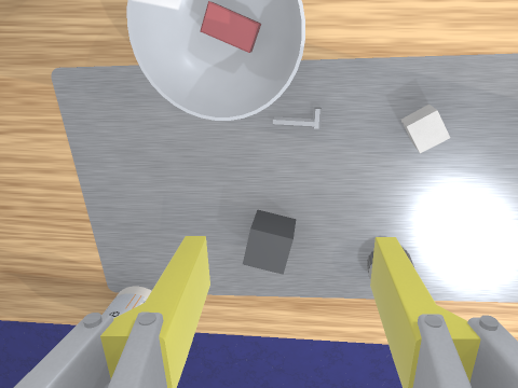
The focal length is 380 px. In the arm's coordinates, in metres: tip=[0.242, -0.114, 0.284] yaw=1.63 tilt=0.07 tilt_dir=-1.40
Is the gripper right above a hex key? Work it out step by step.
Hex key: pixel (301, 122)
Spot straight below the gripper: (309, 123)
Error right in the image: about -0.008 m
Error up in the image: about 0.000 m
Image right, in the arm's axes = (cos(yaw), sin(yaw)) = (cos(1.63), sin(1.63)) = (-0.059, 0.998)
Image up, in the arm's axes = (-sin(yaw), cos(yaw)) = (-0.998, -0.059)
Move = error right * image right + error up * image up = -0.008 * (-0.059, 0.998) + 0.000 * (-0.998, -0.059) = (0.000, -0.008) m
New position = tip + move = (0.242, -0.114) + (0.000, -0.008) = (0.242, -0.122) m
Length of the move = sqrt(0.000^2 + (-0.008)^2) = 0.008 m
Lined up (within 0.02 m)? 0.008 < 0.02, so yes
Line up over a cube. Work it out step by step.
Cube: pixel (425, 128)
Spot straight below the gripper: (309, 123)
Error right in the image: about 0.107 m
Error up in the image: about 0.003 m
Image right, in the arm's axes = (cos(yaw), sin(yaw)) = (cos(1.63), sin(1.63)) = (-0.059, 0.998)
Image up, in the arm's axes = (-sin(yaw), cos(yaw)) = (-0.998, -0.059)
Move = error right * image right + error up * image up = 0.107 * (-0.059, 0.998) + 0.003 * (-0.998, -0.059) = (-0.009, 0.107) m
New position = tip + move = (0.242, -0.114) + (-0.009, 0.107) = (0.233, -0.007) m
Length of the move = sqrt((-0.009)^2 + 0.107^2) = 0.107 m
Lined up before the move (within 0.02 m)? 0.107 >= 0.02, so no
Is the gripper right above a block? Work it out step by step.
Block: pixel (230, 27)
Spot straight below the gripper: (309, 123)
Error right in the image: about -0.072 m
Error up in the image: about 0.087 m
Image right, in the arm's axes = (cos(yaw), sin(yaw)) = (cos(1.63), sin(1.63)) = (-0.059, 0.998)
Image up, in the arm's axes = (-sin(yaw), cos(yaw)) = (-0.998, -0.059)
Move = error right * image right + error up * image up = -0.072 * (-0.059, 0.998) + 0.087 * (-0.998, -0.059) = (-0.083, -0.077) m
New position = tip + move = (0.242, -0.114) + (-0.083, -0.077) = (0.159, -0.191) m
Length of the move = sqrt((-0.083)^2 + (-0.077)^2) = 0.113 m
Lined up (within 0.02 m)? 0.113 >= 0.02, so no
